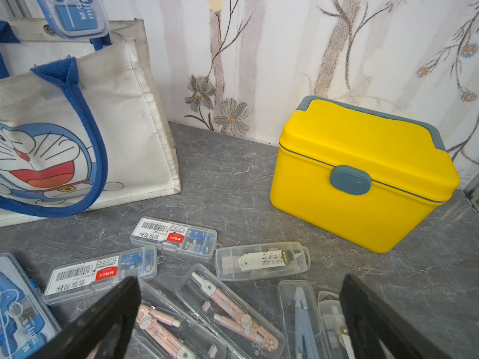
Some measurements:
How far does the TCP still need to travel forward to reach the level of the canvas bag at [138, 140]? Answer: 22.4 cm
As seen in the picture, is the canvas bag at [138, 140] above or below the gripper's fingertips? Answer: above
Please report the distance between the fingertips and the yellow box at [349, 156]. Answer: 22.6 cm
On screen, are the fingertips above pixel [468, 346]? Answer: yes
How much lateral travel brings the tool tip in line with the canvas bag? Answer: left: 14.7 cm
